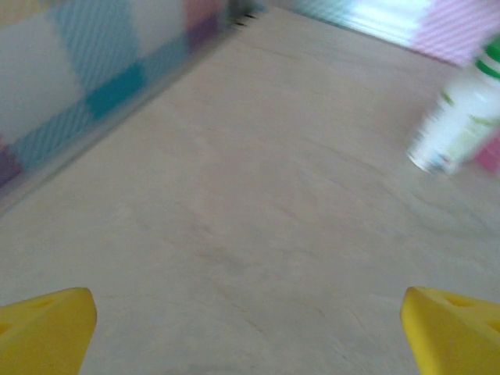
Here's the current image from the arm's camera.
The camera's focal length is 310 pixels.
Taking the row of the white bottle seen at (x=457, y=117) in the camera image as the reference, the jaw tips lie below it.
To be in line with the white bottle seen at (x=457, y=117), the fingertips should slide 6 inches right.
